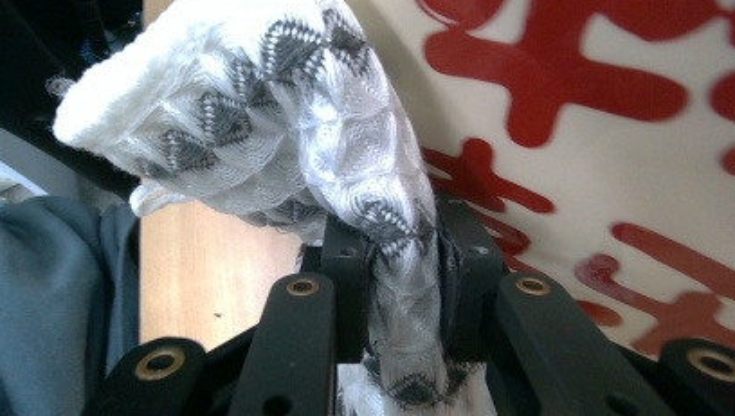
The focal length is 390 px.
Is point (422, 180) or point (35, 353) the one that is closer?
point (422, 180)

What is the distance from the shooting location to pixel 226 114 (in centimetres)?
8.8

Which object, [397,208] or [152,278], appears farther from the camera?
[152,278]

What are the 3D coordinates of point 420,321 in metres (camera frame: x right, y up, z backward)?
(0.011, -0.024, -0.083)

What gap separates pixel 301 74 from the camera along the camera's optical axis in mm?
65

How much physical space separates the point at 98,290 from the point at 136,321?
0.029 meters

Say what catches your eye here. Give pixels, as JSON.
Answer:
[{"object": "white knitted cloth", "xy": [254, 107]}]

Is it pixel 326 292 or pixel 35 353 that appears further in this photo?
pixel 35 353

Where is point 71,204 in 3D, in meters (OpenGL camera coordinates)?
(-0.208, 0.003, -0.269)

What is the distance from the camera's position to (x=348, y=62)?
0.219 ft

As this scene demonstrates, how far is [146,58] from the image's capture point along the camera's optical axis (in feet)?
0.268

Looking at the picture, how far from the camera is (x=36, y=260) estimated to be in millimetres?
211

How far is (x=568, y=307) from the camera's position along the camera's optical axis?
0.065 m

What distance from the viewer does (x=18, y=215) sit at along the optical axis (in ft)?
0.810

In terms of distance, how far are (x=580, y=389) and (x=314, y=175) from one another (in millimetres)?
54

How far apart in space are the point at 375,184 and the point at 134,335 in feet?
0.620

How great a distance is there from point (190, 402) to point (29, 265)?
21.7 cm

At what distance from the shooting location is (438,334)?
86mm
